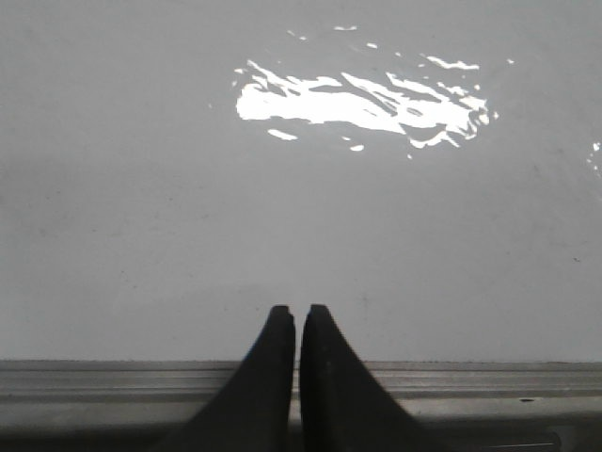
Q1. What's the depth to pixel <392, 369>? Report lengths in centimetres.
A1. From the viewpoint of this photo, pixel <392, 369> is 15.9 centimetres away.

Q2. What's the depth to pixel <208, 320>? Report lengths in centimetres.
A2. From the viewpoint of this photo, pixel <208, 320> is 15.5 centimetres away.

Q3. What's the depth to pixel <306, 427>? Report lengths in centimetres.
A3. From the viewpoint of this photo, pixel <306, 427> is 10.5 centimetres away.

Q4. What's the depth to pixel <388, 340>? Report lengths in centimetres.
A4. From the viewpoint of this photo, pixel <388, 340> is 16.5 centimetres away.

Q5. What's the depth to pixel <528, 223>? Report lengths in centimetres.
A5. From the viewpoint of this photo, pixel <528, 223> is 18.4 centimetres away.

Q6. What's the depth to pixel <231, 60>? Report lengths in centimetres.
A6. From the viewpoint of this photo, pixel <231, 60> is 17.4 centimetres away.

